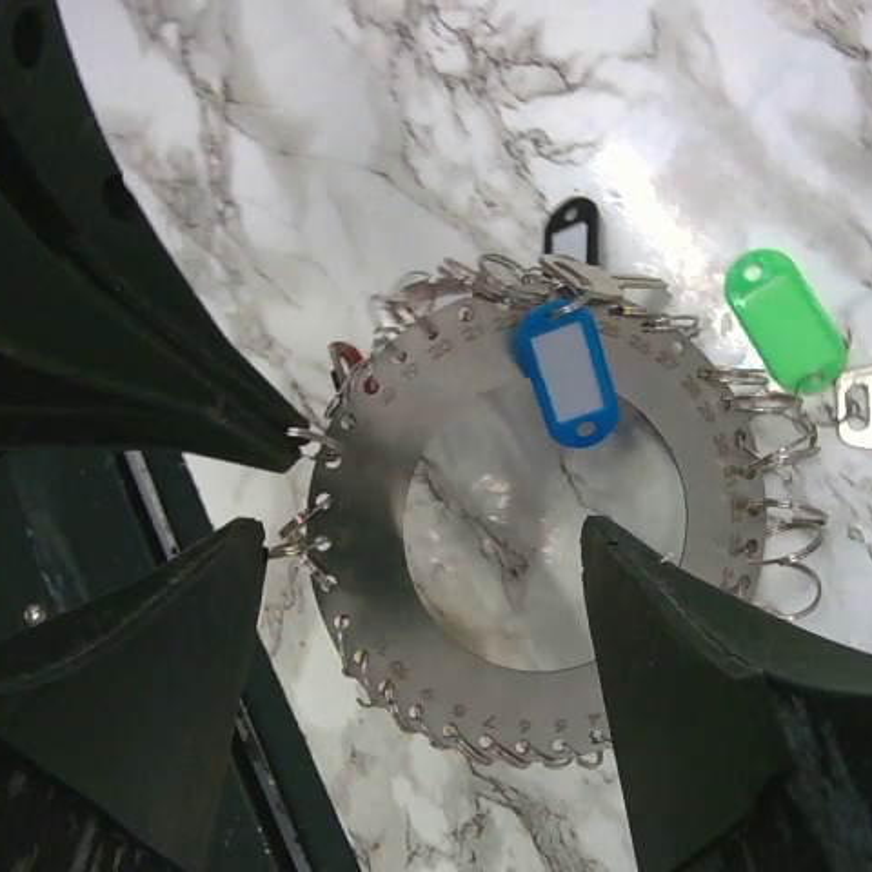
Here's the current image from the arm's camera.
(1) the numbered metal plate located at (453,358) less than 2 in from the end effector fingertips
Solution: No.
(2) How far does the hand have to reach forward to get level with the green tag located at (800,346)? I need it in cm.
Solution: Around 8.4 cm.
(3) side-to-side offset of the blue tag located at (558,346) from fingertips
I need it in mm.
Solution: Right: 37 mm.
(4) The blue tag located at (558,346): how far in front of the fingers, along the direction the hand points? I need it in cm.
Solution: Around 6.6 cm.
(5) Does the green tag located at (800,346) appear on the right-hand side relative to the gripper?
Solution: Yes.
